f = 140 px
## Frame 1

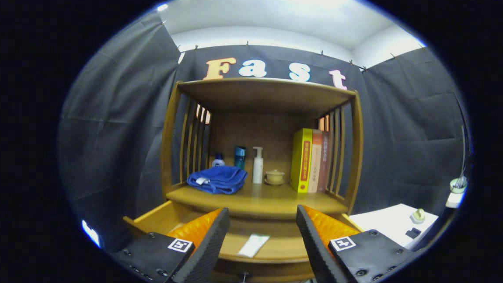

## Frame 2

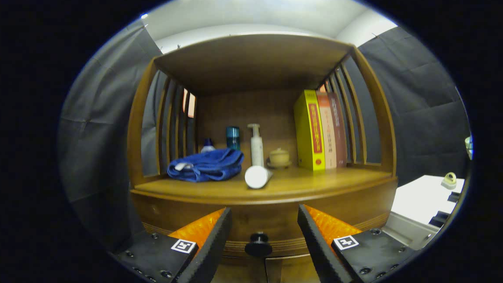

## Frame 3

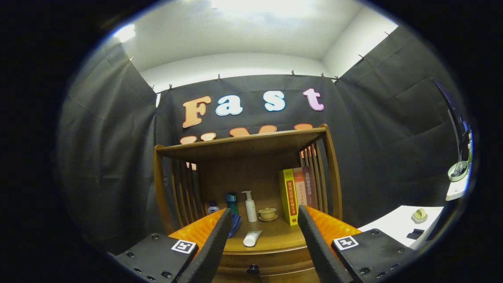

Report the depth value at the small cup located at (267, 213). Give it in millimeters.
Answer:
588 millimeters.
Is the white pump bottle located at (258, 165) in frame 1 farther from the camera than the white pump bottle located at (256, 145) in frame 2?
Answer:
Yes.
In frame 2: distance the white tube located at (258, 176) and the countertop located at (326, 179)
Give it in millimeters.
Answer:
142 millimeters.
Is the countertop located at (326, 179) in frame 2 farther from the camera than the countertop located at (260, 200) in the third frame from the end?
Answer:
No.
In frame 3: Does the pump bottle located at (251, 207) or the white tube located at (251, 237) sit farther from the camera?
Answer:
The pump bottle.
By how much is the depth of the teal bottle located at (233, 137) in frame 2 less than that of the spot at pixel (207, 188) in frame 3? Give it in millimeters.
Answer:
153 millimeters.
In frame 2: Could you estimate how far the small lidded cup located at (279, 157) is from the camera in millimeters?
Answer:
499 millimeters.
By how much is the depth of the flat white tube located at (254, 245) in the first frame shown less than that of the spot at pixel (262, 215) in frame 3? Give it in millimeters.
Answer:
310 millimeters.
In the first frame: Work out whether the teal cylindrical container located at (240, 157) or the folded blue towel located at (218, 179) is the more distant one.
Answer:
The teal cylindrical container.
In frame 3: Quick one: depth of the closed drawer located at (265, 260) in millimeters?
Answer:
327 millimeters.
